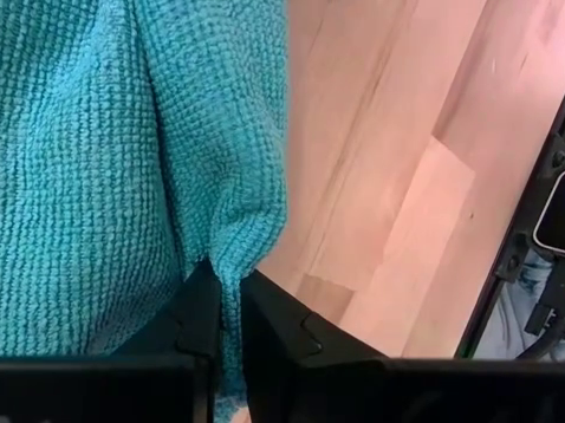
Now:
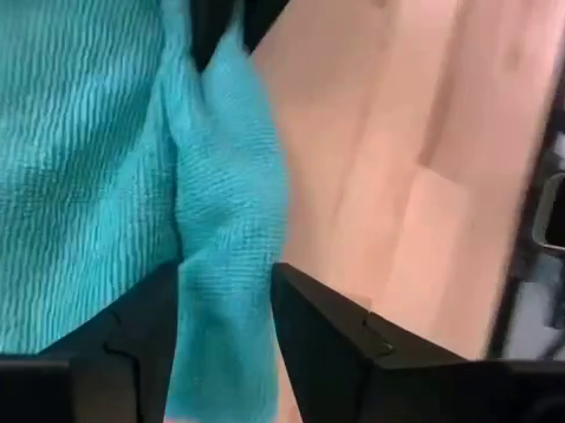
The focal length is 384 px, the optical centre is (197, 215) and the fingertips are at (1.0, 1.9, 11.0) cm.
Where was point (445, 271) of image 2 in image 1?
[435, 264]
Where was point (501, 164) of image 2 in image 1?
[512, 150]
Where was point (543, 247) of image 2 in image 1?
[537, 246]
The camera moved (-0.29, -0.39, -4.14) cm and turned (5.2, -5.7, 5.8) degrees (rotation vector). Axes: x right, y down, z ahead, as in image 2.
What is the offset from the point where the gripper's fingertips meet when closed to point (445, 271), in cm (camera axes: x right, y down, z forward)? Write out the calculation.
Match in image 1: (435, 264)
Lens distortion: small
Without the rotation = (435, 264) rotated by (-5.2, 5.7, -5.8) degrees = (501, 276)
Shift in x = 501 − 445 = 56 px
Pixels from centre = 501 − 197 = 304 px
Depth = (focal length × move right − pixels from centre × move ahead) / shift = (384 × (-0.29) − 304 × (-4.14)) / 56 = (-111.36 − (-1258.56)) / 56 = 1147.2 / 56 = 20.5 cm
Right of the camera ≈ 13.4 cm
Down from the camera ≈ 3.0 cm
From the fingertips = (right, down, depth) − fingertips = (13.4, 3.0, 20.5) − (1.0, 1.9, 11.0) = (12.4, 1.1, 9.5) cm
If I closed now, would that point be between the fingertips? no
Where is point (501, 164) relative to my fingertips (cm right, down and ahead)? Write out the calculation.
Match in image 1: (512, 150)
Lens distortion: small
Without the rotation = (512, 150) rotated by (-5.2, 5.7, -5.8) degrees = (569, 145)
Shift in x = 569 − 501 = 68 px
Pixels from centre = 569 − 197 = 372 px
Depth = (focal length × move right − pixels from centre × move ahead) / shift = (384 × (-0.29) − 372 × (-4.14)) / 68 = (-111.36 − (-1540.08)) / 68 = 1428.72 / 68 = 21.0 cm
Right of the camera ≈ 16.9 cm
Down from the camera ≈ -2.8 cm
From the fingertips = (right, down, depth) − fingertips = (16.9, -2.8, 21.0) − (1.0, 1.9, 11.0) = (15.9, -4.7, 10.0) cm
If I closed now, would that point be between the fingertips? no
